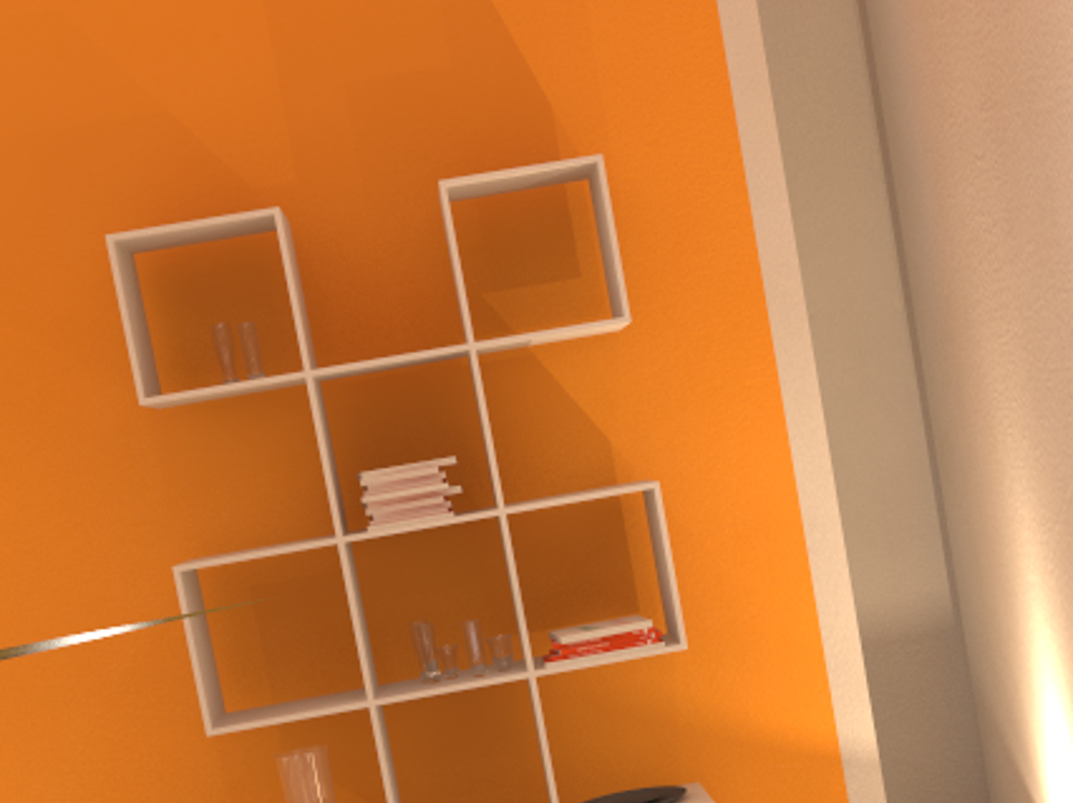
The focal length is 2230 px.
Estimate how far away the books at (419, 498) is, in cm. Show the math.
Edges: (364, 504), (463, 489)
Real span ≈ 24.6 cm
Span in the image = √((463 - 364)² + (504 - 489)²) = 100 px
Distance = focal length × real span / span in the image = 2230 × 24.6 / 100 = 548.6 cm
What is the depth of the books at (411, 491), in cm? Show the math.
Edges: (364, 504), (458, 487)
Real span ≈ 23.7 cm
Span in the image = √((458 - 364)² + (504 - 487)²) = 96 px
Distance = focal length × real span / span in the image = 2230 × 23.7 / 96 = 550.5 cm
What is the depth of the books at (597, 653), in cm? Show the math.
Edges: (546, 659), (664, 637)
Real span ≈ 30.0 cm
Span in the image = √((664 - 546)² + (659 - 637)²) = 120 px
Distance = focal length × real span / span in the image = 2230 × 30.0 / 120 = 557.5 cm
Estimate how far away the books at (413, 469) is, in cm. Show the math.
Edges: (359, 479), (456, 460)
Real span ≈ 24.3 cm
Span in the image = √((456 - 359)² + (479 - 460)²) = 99 px
Distance = focal length × real span / span in the image = 2230 × 24.3 / 99 = 547.4 cm
